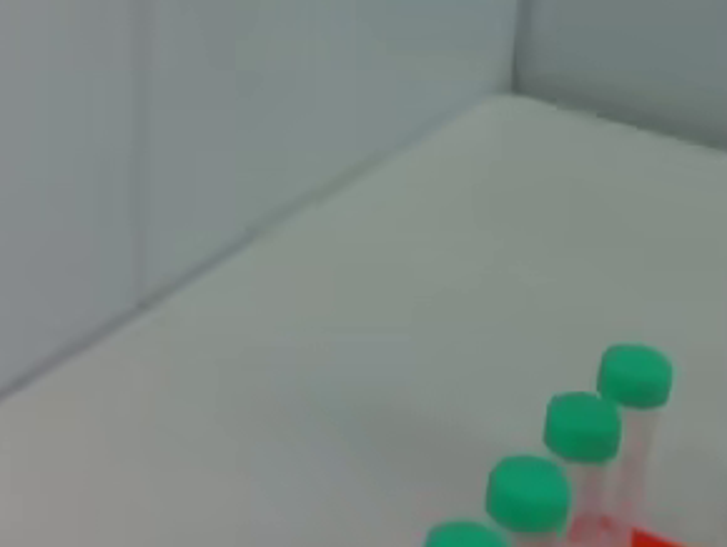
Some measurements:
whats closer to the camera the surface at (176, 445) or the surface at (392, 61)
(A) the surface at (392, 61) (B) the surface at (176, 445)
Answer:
B
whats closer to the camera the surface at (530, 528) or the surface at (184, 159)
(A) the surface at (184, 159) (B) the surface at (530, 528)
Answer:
B
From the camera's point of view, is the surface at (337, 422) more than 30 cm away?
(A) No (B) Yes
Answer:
B
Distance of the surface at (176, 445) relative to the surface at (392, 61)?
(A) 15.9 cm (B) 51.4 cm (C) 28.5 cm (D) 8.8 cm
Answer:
C
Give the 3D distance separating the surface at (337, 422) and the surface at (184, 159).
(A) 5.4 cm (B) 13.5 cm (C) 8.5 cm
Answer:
B
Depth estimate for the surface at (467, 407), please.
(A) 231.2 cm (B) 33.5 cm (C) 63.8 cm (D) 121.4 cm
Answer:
C
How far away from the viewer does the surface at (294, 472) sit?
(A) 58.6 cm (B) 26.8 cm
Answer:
A
